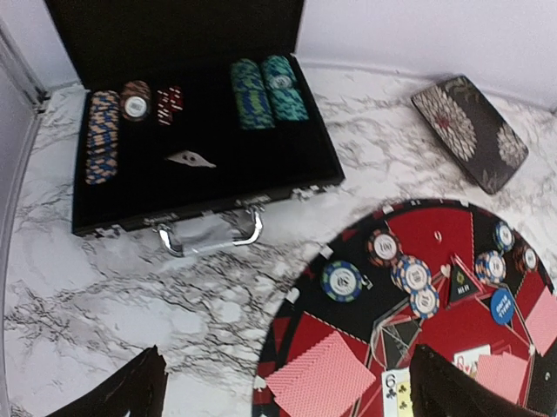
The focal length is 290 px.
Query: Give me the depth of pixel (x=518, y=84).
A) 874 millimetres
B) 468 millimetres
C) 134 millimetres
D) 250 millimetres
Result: B
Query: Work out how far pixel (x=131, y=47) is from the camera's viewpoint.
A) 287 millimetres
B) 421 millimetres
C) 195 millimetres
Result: A
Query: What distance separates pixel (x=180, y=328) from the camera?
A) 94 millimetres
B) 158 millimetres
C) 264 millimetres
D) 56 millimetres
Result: C
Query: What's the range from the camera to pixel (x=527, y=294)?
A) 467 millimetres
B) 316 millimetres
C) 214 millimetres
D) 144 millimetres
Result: B
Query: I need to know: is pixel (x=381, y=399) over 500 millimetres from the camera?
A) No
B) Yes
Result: A
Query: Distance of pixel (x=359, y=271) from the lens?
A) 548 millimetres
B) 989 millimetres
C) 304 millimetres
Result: C
